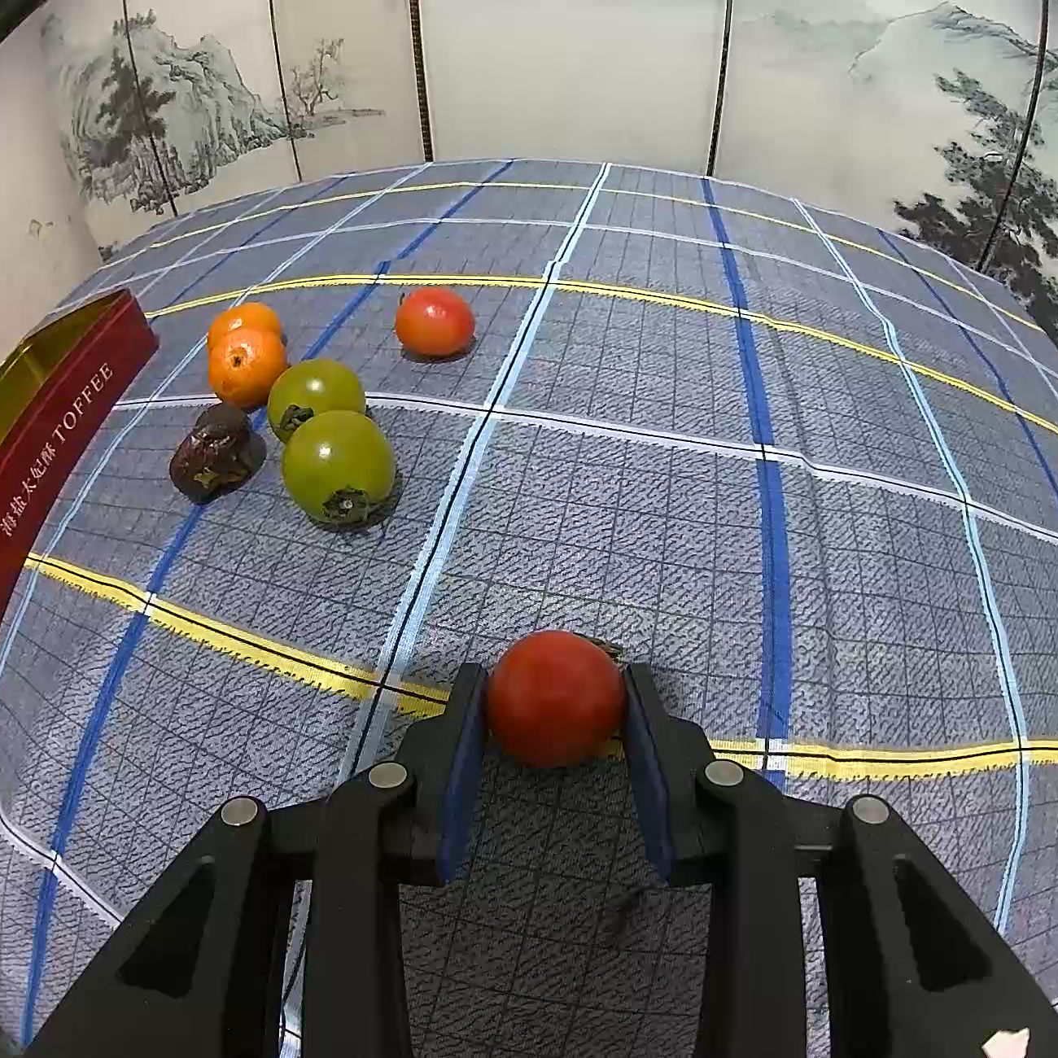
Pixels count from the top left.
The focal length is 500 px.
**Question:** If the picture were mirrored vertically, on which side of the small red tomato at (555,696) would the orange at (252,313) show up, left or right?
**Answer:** Left.

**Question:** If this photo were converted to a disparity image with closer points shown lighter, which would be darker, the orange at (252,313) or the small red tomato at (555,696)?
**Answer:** The orange.

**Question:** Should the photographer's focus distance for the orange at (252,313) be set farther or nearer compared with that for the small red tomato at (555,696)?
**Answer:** Farther.

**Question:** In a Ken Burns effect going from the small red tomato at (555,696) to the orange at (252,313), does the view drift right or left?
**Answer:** Left.

